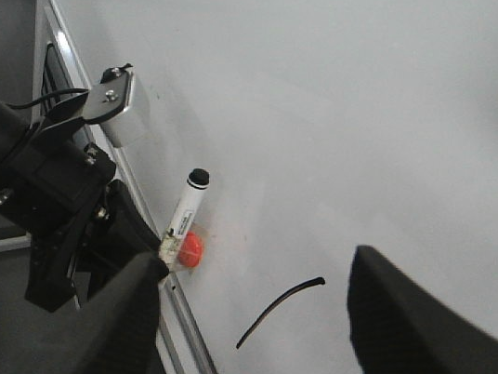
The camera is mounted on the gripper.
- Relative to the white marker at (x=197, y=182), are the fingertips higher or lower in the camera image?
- lower
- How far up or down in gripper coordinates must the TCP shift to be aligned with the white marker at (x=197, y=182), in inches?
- down by 2.3 inches
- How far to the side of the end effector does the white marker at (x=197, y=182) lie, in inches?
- left by 1.6 inches
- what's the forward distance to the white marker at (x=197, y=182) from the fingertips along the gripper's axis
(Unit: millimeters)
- 199 millimeters
